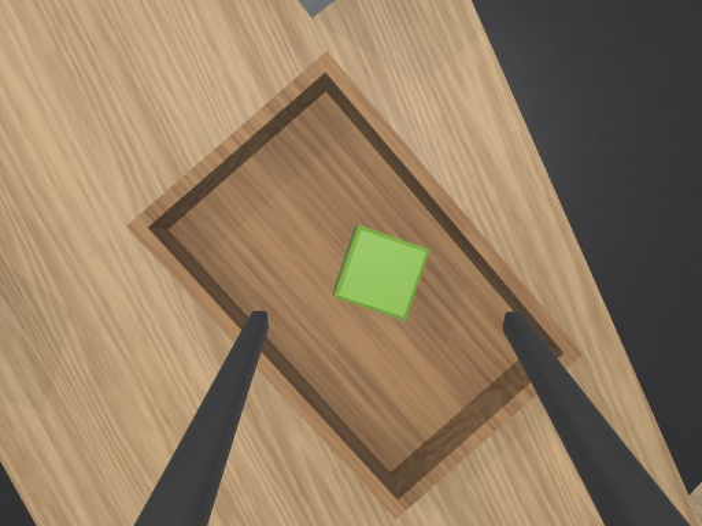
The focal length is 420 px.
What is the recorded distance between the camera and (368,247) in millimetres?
145

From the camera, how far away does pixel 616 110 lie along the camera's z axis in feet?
0.58

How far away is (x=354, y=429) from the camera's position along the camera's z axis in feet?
0.57

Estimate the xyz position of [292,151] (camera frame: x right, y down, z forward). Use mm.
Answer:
(-23, -45, 168)

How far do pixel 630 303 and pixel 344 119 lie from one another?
0.14 metres

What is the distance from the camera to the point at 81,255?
6.66 inches

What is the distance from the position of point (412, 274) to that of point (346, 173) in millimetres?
52

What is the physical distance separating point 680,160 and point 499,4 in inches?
4.00

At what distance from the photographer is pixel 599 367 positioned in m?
0.18

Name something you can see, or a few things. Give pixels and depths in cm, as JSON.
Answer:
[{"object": "cube", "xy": [380, 273], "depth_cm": 14.5}, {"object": "tray", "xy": [288, 262], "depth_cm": 17.0}]

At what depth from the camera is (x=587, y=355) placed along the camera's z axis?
182 millimetres

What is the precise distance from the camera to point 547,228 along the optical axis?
17.8cm

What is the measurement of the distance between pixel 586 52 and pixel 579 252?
0.274ft

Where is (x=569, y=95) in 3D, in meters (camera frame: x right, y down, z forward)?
(0.091, -0.070, 0.176)

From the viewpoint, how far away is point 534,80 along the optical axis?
175 millimetres
